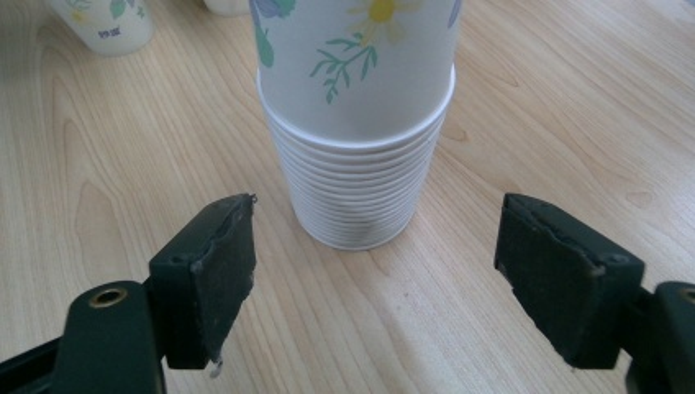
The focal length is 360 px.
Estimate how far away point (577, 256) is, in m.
0.069
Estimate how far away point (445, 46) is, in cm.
9.9
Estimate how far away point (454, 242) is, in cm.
19.8
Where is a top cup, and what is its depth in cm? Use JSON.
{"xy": [356, 54], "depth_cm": 8.9}
